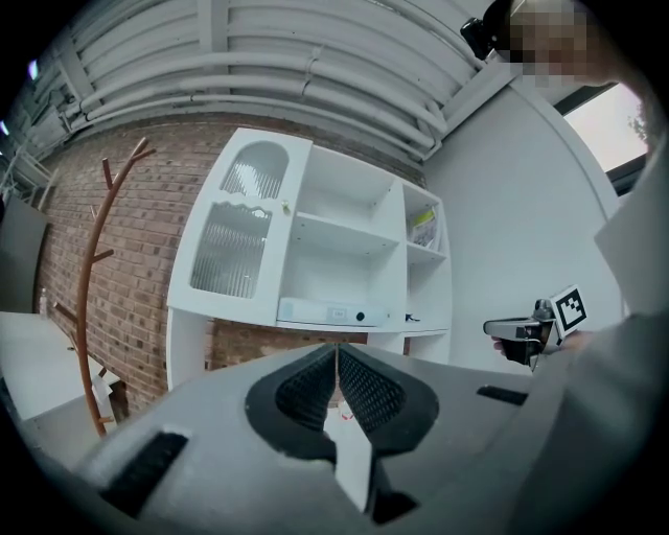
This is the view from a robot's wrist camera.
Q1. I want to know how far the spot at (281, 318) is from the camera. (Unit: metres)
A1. It's roughly 0.386 metres from the lens.

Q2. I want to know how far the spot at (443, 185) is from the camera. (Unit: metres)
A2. It's roughly 1.047 metres from the lens.

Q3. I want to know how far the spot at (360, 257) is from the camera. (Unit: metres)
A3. It's roughly 0.765 metres from the lens.

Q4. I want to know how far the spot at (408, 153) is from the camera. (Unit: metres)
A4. It's roughly 1.175 metres from the lens.

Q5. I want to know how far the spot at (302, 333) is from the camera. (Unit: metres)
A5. It's roughly 0.686 metres from the lens.

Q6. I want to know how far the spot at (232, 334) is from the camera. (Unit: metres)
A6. It's roughly 0.589 metres from the lens.

